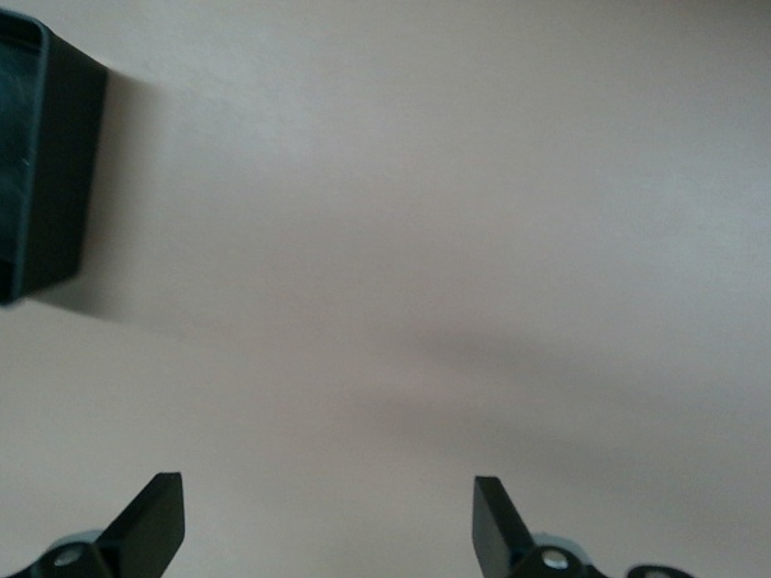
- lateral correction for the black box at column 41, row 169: 10.5 in left
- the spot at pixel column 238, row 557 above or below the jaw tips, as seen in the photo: below
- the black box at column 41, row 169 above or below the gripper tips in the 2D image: above
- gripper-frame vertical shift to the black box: 5.8 in up
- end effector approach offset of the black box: 10.9 in
